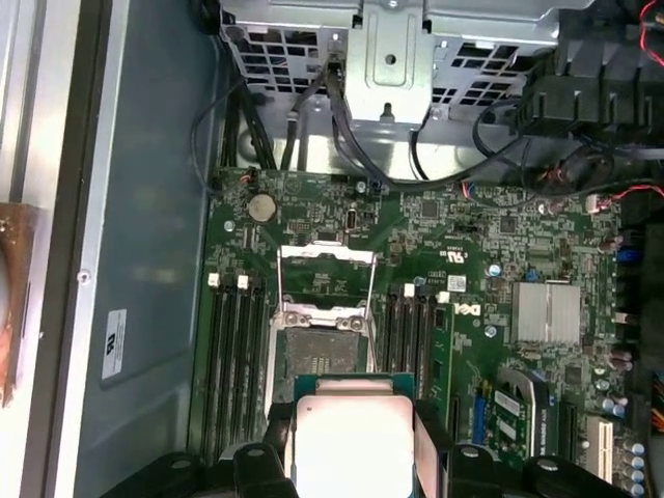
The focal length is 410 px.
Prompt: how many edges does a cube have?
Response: twelve edges

Prompt: The point at x=73, y=359 vs the point at x=554, y=221: is the first one farther from the camera?
Response: no

Prompt: What's the distance to the point at x=499, y=216 from the camera position in metres?
Response: ~0.302 metres

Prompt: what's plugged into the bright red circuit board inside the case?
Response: the circuit board in the case is actually green, not red.

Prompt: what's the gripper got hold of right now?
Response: it's holding a square chip with a shiny metal top, which looks like a cpu.

Prompt: whats closer to the camera the spot at x=324, y=250 or the point at x=361, y=225
Response: the spot at x=324, y=250

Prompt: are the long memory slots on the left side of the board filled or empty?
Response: they look empty

